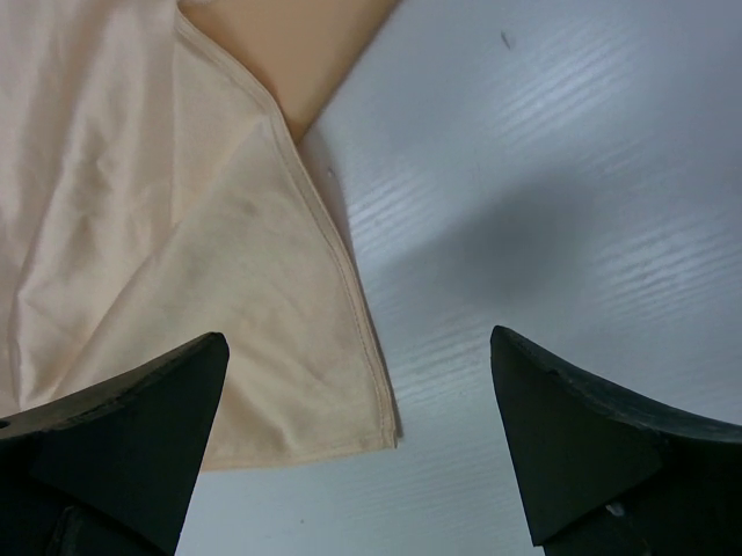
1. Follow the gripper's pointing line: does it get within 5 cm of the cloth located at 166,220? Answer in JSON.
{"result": false}
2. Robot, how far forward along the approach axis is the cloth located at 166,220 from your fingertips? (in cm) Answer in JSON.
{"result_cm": 10.3}
